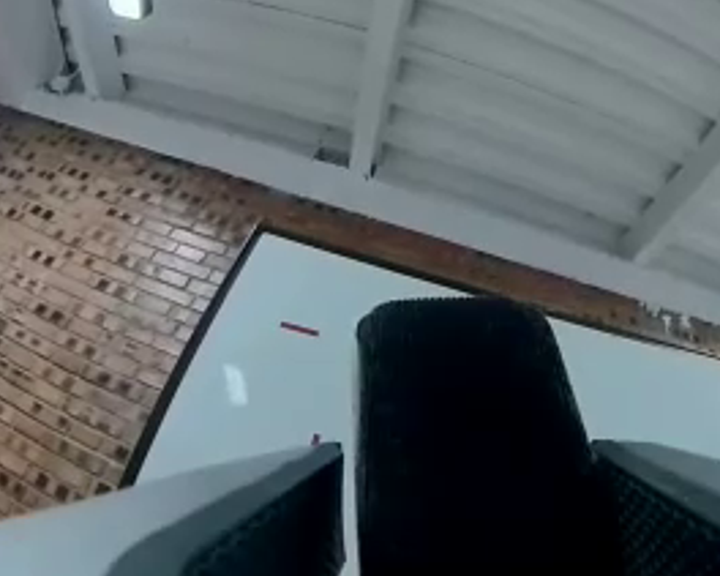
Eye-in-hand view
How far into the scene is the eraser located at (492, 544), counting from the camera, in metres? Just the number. 0.090
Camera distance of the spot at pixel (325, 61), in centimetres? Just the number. 172.8
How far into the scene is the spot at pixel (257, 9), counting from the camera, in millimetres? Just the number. 1616
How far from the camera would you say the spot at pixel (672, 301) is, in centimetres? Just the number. 171.8
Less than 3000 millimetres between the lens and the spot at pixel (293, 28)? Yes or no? yes
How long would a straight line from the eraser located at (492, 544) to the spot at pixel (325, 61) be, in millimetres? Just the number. 1972
